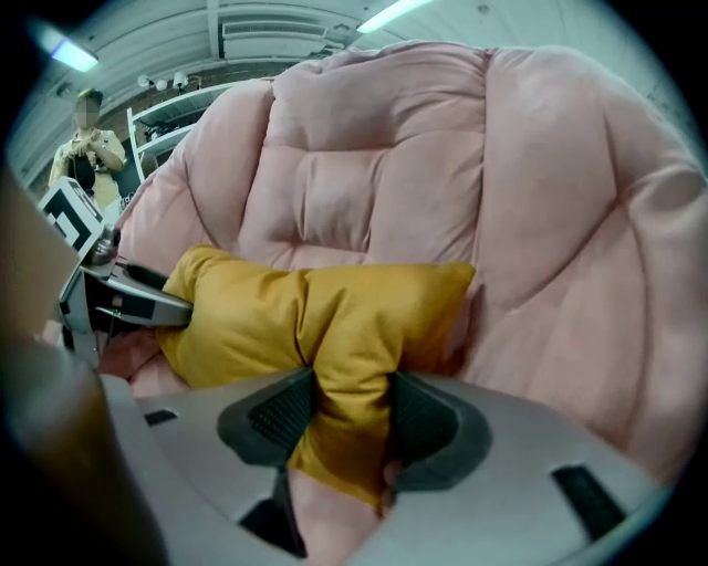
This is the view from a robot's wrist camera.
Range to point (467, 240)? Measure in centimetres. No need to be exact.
I'd estimate 13 cm.
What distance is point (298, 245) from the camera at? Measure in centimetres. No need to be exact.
Estimated at 24 cm.
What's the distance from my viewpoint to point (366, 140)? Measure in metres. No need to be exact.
It's roughly 0.18 m from the lens.
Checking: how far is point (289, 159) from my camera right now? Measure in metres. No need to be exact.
It's roughly 0.21 m from the lens.
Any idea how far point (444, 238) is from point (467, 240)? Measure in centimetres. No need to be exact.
2 cm or so.
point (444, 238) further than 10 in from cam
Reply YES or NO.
NO.
